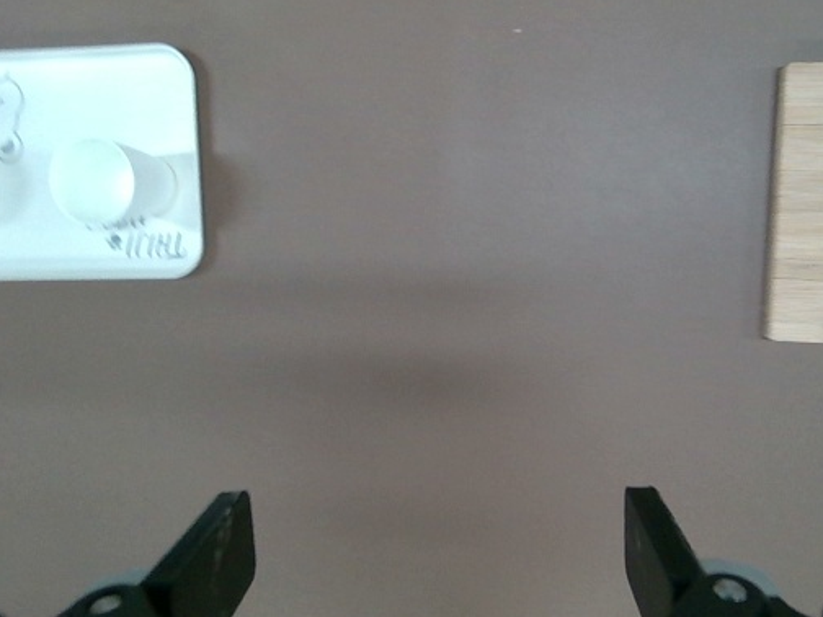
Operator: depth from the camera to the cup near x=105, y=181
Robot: 55.1 cm
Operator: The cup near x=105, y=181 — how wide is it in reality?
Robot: 7.2 cm
